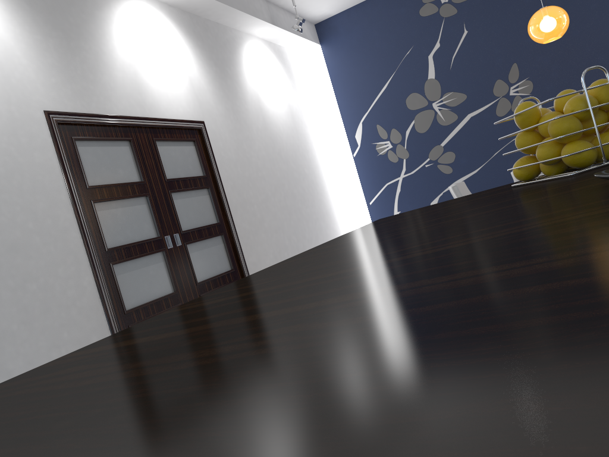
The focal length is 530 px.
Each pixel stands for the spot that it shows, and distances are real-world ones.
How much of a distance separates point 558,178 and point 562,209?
0.50 meters

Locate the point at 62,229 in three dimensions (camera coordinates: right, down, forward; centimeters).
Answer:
(-153, 1, 334)

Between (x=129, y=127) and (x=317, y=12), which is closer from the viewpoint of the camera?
(x=129, y=127)

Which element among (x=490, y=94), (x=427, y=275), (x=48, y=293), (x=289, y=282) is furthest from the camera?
(x=490, y=94)

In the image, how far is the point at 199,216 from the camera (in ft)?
15.3

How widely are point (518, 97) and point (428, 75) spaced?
1166 mm

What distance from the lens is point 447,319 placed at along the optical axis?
0.79ft

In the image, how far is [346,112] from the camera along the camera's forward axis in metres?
7.49

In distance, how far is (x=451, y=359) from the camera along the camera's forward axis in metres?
0.19

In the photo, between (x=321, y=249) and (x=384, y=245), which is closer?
(x=384, y=245)

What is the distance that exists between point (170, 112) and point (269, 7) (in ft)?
7.98

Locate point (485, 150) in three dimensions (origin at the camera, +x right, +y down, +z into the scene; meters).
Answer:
(2.33, -1.00, 6.78)

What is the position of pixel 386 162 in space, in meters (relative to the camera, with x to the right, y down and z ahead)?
(1.14, -0.92, 7.35)

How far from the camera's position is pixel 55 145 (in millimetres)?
3442

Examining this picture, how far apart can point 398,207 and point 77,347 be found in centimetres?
505

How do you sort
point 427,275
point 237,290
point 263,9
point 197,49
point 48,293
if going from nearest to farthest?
point 427,275 < point 237,290 < point 48,293 < point 197,49 < point 263,9

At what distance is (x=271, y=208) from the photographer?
5.74 meters

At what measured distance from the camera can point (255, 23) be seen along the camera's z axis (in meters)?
6.04

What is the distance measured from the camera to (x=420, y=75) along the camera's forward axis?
699 centimetres

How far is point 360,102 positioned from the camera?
24.2 ft

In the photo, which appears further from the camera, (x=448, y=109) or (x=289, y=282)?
(x=448, y=109)

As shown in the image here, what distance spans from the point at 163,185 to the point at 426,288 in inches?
165

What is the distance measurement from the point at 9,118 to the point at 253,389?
11.6 feet
